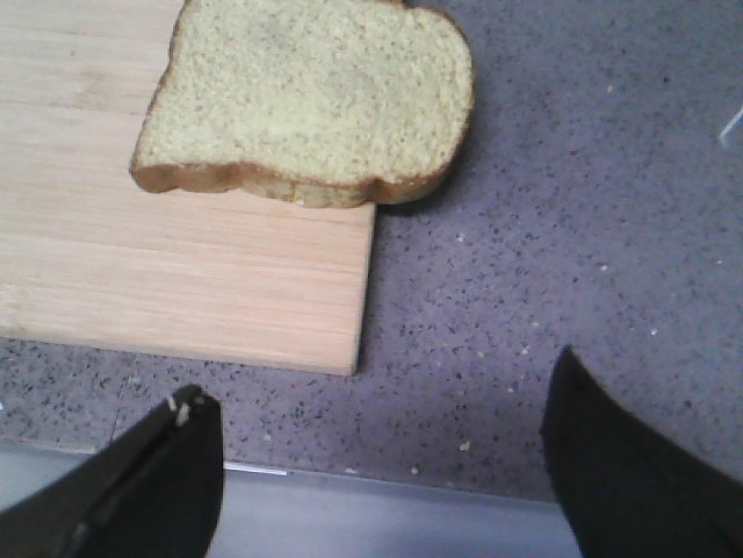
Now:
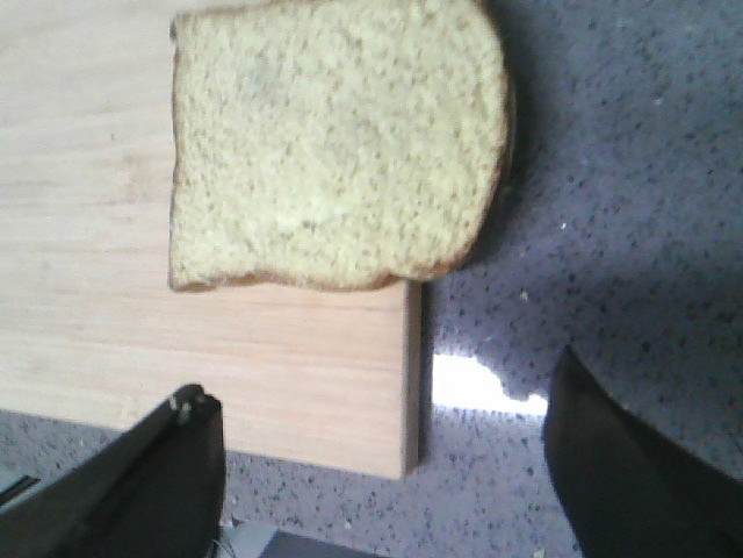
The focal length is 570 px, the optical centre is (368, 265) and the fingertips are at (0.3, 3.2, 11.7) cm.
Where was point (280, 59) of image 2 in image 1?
[291, 22]
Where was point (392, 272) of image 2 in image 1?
[378, 178]
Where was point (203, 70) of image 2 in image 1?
[213, 13]
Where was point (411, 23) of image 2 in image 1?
[406, 25]
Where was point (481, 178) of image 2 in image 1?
[454, 126]
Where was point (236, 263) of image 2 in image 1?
[219, 154]
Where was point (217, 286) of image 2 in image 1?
[184, 178]
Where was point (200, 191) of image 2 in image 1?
[189, 95]
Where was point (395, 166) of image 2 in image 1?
[387, 106]
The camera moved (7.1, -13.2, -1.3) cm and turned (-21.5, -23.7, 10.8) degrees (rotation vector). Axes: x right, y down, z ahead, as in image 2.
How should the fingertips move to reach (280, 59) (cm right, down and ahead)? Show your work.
Match in image 1: (291, 22)
Lens distortion: small
Corrected for the turn = (291, 22) rotated by (21.5, 23.7, -10.8) degrees = (461, -302)
Disparity in y = -302 − 59 = -361 px
Pixels from centre = -302 − 265 = -567 px
Depth = (focal length × move down − pixels from centre × move ahead) / disparity = (570 × (-13.2) − (-567) × (-1.3)) / (-361) = (-7524 − 737.1) / (-361) = -8261.1 / (-361) = 22.9 cm
Right of the camera = (x − centre x) × depth / focal length = (280 − 368) × 22.9 / 570 = -3.5 cm
Down from the camera = (y − centre y) × depth / focal length = (59 − 265) × 22.9 / 570 = -8.3 cm
From the fingertips = (right, down, depth) − fingertips = (-3.5, -8.3, 22.9) − (0.3, 3.2, 11.7) = (-3.8, -11.5, 11.2) cm
If I closed now, would that point be between the fingertips? no
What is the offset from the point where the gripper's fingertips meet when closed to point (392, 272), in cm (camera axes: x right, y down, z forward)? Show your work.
Match in image 1: (378, 178)
Lens distortion: small
Corrected for the turn = (378, 178) rotated by (21.5, 23.7, -10.8) degrees = (607, -118)
Disparity in y = -118 − 272 = -390 px
Pixels from centre = -118 − 265 = -383 px
Depth = (focal length × move down − pixels from centre × move ahead) / disparity = (570 × (-13.2) − (-383) × (-1.3)) / (-390) = (-7524 − 497.9) / (-390) = -8021.9 / (-390) = 20.6 cm
Right of the camera = (x − centre x) × depth / focal length = (392 − 368) × 20.6 / 570 = 0.9 cm
Down from the camera = (y − centre y) × depth / focal length = (272 − 265) × 20.6 / 570 = 0.3 cm
From the fingertips = (right, down, depth) − fingertips = (0.9, 0.3, 20.6) − (0.3, 3.2, 11.7) = (0.6, -2.9, 8.9) cm
If I closed now, would that point be between the fingertips? no
